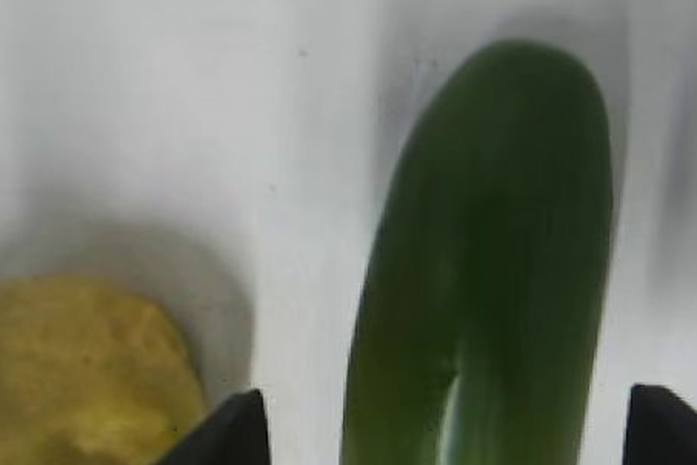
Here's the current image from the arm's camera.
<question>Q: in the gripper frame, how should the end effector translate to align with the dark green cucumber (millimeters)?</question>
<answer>right by 6 / up by 18</answer>
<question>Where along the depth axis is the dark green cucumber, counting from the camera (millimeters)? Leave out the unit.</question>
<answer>123</answer>
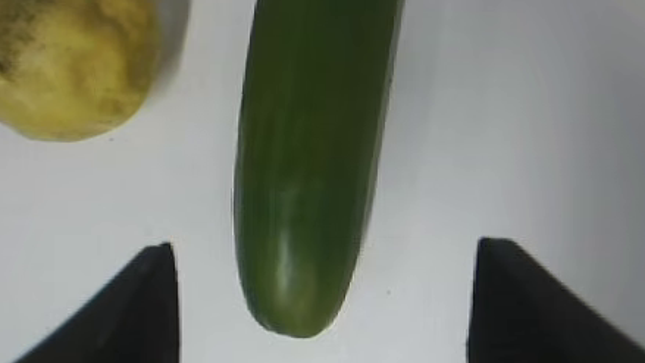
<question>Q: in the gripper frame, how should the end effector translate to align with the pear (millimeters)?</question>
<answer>left by 80 / up by 14</answer>
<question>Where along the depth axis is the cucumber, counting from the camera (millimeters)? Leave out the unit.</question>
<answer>222</answer>
